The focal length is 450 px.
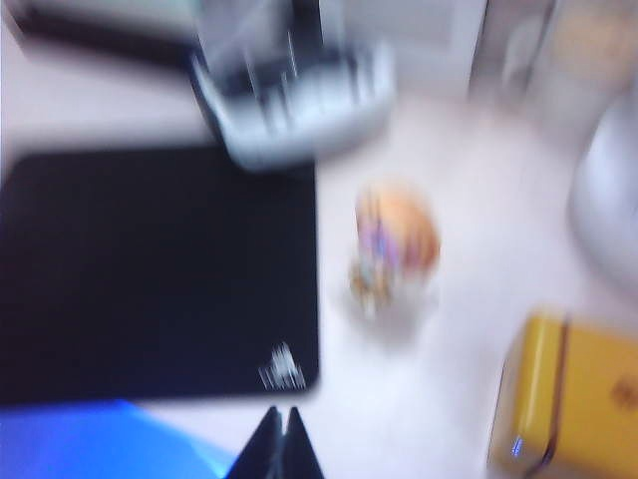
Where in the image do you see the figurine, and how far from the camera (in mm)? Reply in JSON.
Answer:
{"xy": [394, 244], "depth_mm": 272}

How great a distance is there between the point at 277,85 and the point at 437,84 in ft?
0.627

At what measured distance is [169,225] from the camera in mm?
396

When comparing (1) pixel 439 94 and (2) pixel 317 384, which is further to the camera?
(1) pixel 439 94

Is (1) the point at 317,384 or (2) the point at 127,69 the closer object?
(1) the point at 317,384

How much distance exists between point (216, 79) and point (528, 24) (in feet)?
0.987

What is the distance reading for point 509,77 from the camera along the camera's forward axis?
1.498 feet

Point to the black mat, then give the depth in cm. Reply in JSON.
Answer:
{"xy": [151, 270], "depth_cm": 36.7}

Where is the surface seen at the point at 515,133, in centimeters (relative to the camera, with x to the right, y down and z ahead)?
(19.0, -10.4, 45.2)

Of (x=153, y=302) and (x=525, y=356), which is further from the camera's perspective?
(x=153, y=302)

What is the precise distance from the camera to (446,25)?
452 millimetres

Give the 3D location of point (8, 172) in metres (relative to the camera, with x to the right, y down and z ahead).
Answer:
(-0.312, -0.065, 0.449)

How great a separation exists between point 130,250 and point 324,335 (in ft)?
0.593

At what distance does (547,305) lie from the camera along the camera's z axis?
1.098 ft

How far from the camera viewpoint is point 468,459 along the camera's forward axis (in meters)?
0.275

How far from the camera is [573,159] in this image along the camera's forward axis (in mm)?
425

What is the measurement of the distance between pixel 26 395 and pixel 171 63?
1.193 ft

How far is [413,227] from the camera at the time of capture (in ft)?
0.881

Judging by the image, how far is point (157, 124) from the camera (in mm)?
487
